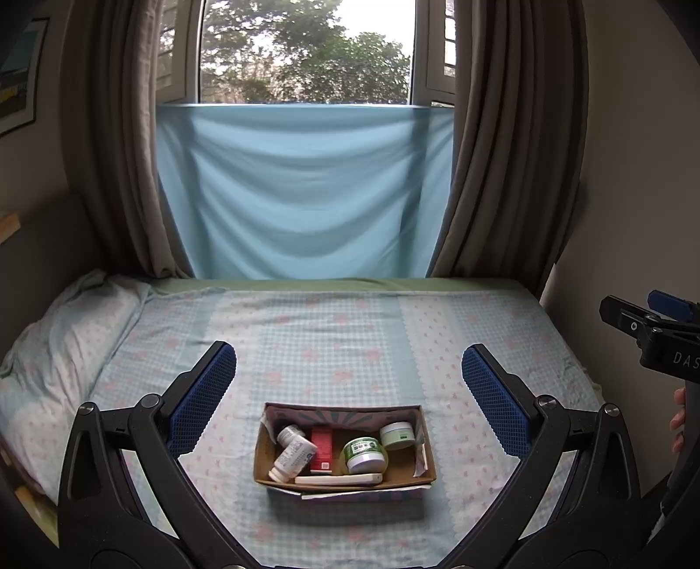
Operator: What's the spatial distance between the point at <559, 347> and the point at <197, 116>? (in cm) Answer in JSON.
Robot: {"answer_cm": 162.5}
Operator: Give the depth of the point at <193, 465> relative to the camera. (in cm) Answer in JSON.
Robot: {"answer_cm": 42.8}
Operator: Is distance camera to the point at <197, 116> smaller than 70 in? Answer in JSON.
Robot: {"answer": true}
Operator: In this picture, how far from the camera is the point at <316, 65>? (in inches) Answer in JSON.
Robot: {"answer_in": 30.4}
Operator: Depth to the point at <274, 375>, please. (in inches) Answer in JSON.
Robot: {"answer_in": 27.0}
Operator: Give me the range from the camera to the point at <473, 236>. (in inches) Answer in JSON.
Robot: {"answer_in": 36.6}
